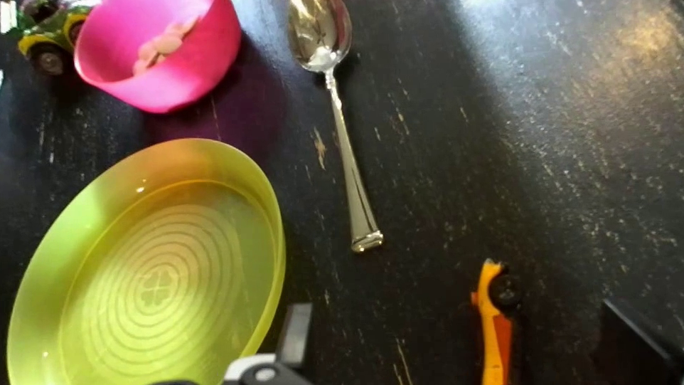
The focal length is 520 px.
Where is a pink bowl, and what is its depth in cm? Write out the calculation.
Position in the image: (125, 22)
Opposite edges: (75, 56), (235, 56)
Span in the image = 235 − 75 = 160 px
True span ≈ 11.1 cm
Distance = focal length × true span ÷ span in the image = 520 × 11.1 ÷ 160 = 36.1 cm
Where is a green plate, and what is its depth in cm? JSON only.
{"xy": [151, 287], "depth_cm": 31.8}
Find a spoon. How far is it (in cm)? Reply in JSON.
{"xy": [321, 52], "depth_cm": 32.4}
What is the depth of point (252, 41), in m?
0.381
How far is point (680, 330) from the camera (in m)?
0.205
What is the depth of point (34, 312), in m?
0.320
